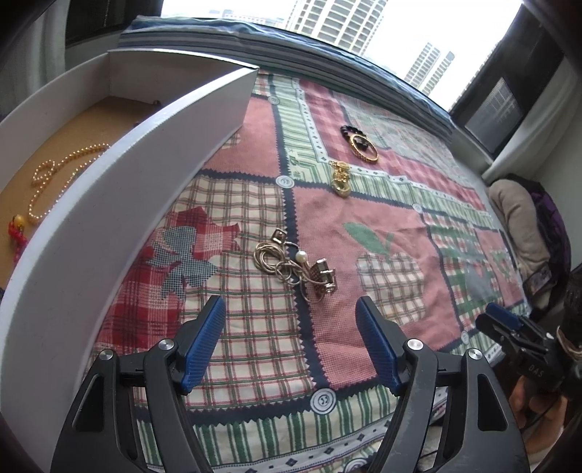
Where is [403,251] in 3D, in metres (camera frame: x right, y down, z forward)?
(0.155, 0.014, 0.278)

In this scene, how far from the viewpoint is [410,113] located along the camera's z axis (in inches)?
23.86

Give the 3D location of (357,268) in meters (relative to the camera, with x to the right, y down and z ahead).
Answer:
(0.073, 0.030, 0.235)

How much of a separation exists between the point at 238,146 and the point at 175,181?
4.68 inches

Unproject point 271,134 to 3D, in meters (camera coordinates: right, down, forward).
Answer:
(-0.027, -0.161, 0.314)

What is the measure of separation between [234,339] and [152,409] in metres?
0.120

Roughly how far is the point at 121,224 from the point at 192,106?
0.106 meters

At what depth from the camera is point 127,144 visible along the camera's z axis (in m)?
0.099

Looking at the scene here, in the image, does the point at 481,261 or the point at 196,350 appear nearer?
the point at 196,350

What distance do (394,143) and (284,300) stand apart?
1.605 feet

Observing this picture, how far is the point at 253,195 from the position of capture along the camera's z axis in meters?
0.241

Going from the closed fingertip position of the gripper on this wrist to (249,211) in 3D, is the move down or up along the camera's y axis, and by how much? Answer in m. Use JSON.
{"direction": "up", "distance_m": 0.065}

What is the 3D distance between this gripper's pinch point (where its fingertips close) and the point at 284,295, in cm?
6.4

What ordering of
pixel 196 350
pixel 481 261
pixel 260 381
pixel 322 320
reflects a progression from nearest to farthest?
pixel 196 350 → pixel 260 381 → pixel 322 320 → pixel 481 261

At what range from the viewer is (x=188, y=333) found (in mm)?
78

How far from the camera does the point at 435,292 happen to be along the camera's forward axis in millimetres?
259

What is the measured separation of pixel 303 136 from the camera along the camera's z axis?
34.5cm

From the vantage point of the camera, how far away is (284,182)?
26.7 cm

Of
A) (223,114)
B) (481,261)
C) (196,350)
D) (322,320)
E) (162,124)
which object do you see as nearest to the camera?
(196,350)

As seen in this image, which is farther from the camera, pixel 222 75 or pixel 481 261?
pixel 481 261

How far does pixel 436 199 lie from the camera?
39.6 cm

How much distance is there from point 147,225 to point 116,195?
0.066m

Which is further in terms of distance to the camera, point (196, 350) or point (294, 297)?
point (294, 297)

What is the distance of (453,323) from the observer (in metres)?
0.242

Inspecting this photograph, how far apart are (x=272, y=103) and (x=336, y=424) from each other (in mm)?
486

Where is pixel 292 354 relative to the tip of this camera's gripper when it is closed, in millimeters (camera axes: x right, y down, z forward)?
(3, 57, 35)

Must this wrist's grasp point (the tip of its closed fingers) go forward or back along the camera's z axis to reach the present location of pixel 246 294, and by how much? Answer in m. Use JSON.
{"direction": "forward", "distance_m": 0.052}
